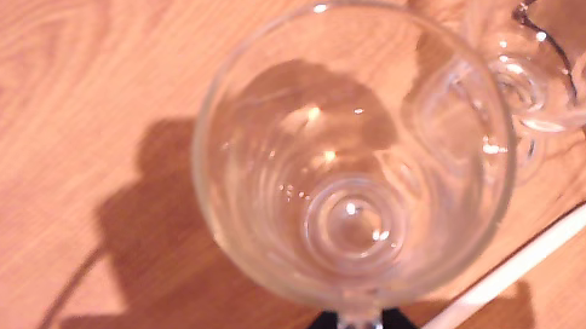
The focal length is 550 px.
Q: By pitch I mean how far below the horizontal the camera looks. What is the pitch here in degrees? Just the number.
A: 74
